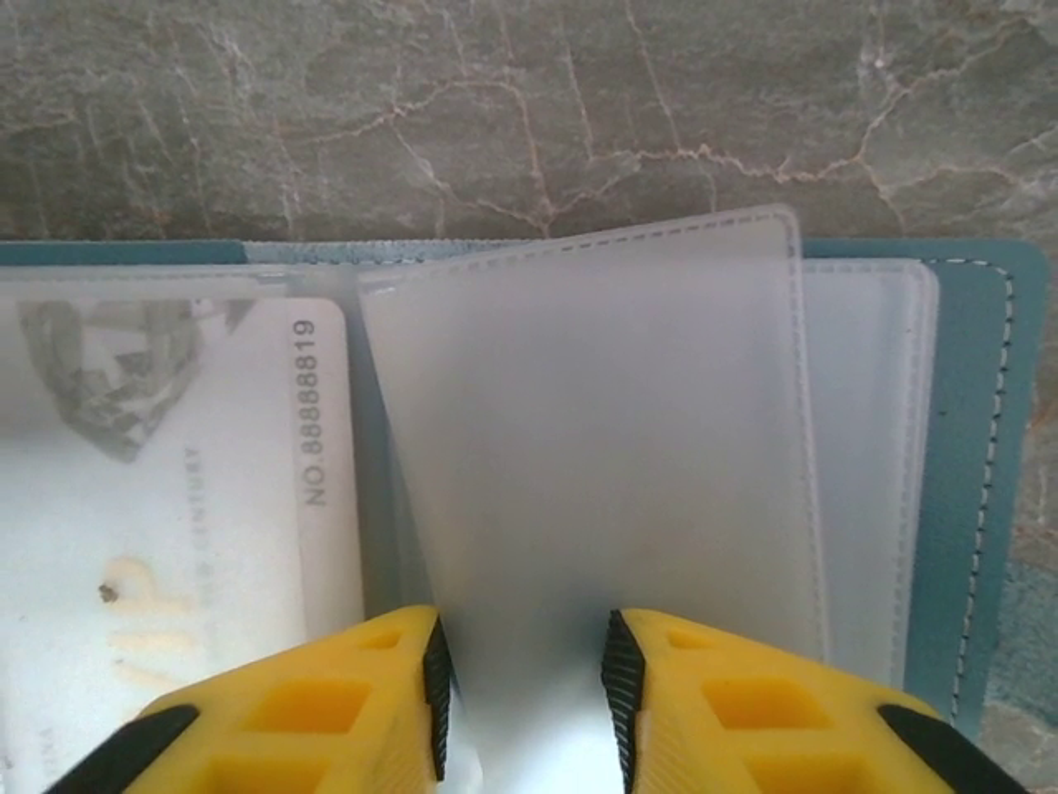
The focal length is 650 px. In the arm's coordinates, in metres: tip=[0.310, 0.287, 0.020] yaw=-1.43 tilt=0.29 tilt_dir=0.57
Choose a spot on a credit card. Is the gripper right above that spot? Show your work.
Credit card: pixel (182, 541)
Going straight down, the gripper lands at: (538, 634)
Gap right in the picture ≈ -0.048 m
Gap up in the picture ≈ 0.015 m
Picture right, in the arm's axes = (cos(yaw), sin(yaw)) = (cos(-1.43), sin(-1.43)) = (0.140, -0.990)
Picture up, in the arm's axes = (-sin(yaw), cos(yaw)) = (0.990, 0.140)
Move = gap right × picture right + gap up × picture up = -0.048 × (0.140, -0.990) + 0.015 × (0.990, 0.140) = (0.008, 0.050) m
New position = tip + move = (0.310, 0.287) + (0.008, 0.050) = (0.318, 0.337) m
Length of the move = √(0.008² + 0.050²) = 0.051 m
Lined up (within 0.02 m)? 0.051 ≥ 0.02, so no
